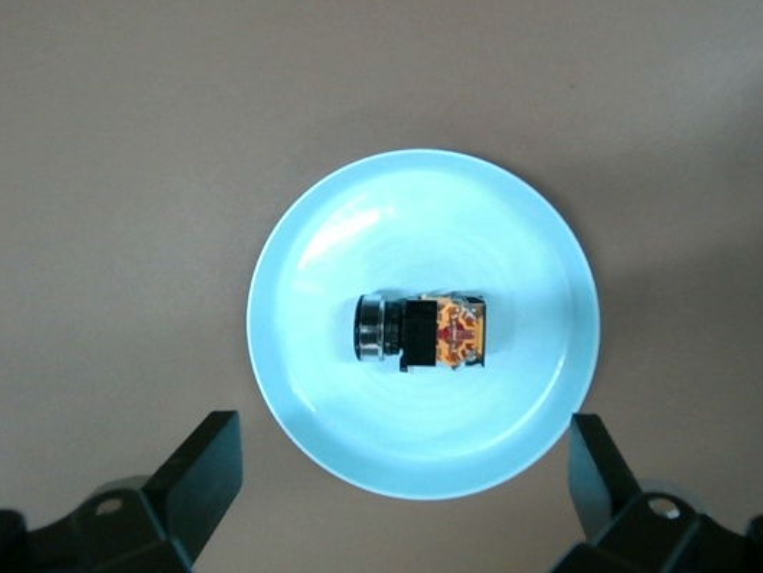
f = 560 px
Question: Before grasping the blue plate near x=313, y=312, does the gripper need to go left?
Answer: yes

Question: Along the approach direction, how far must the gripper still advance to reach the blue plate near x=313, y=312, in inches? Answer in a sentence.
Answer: The fingertips would draw even with the blue plate near x=313, y=312 after a forward move of 5.6 inches.

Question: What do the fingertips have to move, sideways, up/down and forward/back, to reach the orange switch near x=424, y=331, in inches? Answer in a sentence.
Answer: For the tool tip to get to the orange switch near x=424, y=331, move it 0.1 inches to the right, 0.1 inches up and 4.5 inches forward.

